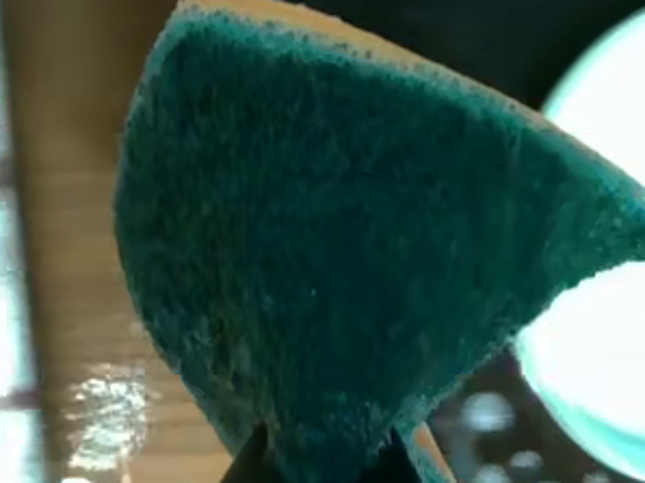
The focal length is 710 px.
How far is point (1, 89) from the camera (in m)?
0.204
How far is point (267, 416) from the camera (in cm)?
8.0
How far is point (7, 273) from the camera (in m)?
0.207
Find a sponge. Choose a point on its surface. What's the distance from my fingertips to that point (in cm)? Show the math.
Where the fingertips would meet: pixel (317, 460), depth ≈ 9.5 cm
Sponge: pixel (369, 213), depth ≈ 7.6 cm
Ahead = object depth - fingertip depth = 7.6 - 9.5 = -1.9 cm
Right of the fingertips ≈ 0.6 cm
Down from the fingertips ≈ -3.3 cm
Total distance = √(ahead² + right² + down²) = √((-1.9)² + 0.6² + (-3.3)²) = 3.9 cm
